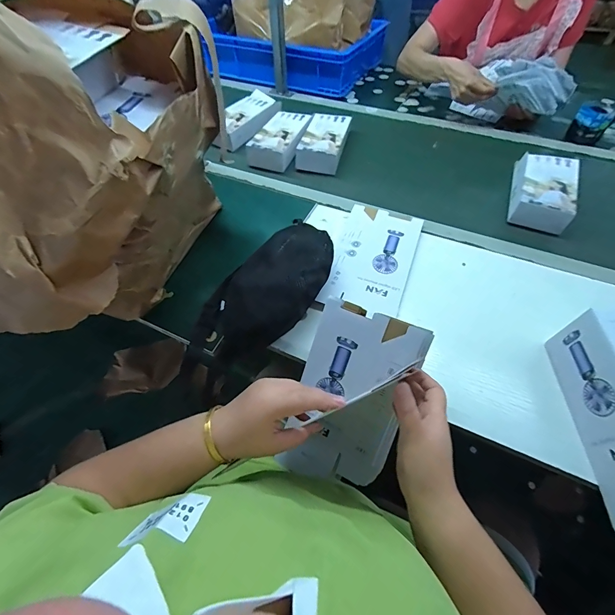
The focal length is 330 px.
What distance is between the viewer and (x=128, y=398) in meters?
1.220

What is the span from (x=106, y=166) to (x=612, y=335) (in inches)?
24.17

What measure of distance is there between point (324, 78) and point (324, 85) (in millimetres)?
16

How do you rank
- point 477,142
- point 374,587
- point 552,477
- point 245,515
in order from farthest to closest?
point 552,477 → point 477,142 → point 245,515 → point 374,587

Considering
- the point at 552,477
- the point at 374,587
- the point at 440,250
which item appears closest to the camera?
the point at 374,587

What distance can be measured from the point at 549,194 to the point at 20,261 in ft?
2.699

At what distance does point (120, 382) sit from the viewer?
1226mm

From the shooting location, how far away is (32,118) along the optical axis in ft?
1.133

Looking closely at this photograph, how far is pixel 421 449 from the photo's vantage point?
33.5 centimetres

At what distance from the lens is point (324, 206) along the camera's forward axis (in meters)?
0.719

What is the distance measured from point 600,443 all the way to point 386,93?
3.514 feet

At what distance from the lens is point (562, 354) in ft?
1.543

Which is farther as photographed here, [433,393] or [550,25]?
[550,25]

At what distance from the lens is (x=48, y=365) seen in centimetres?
140.8

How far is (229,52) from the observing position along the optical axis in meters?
1.018

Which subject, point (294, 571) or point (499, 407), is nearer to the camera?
point (294, 571)

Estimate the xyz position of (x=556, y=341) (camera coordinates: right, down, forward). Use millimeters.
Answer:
(359, 49, 483)

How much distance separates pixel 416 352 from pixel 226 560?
1.024 feet

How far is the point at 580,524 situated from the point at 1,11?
4.981 feet

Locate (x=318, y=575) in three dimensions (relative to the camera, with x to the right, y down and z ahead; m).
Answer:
(0.009, 0.218, 0.273)

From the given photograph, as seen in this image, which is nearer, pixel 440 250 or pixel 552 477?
pixel 440 250

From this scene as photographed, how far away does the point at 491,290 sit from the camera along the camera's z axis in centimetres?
57.6

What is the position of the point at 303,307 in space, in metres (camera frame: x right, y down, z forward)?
(-0.007, 0.000, 0.523)
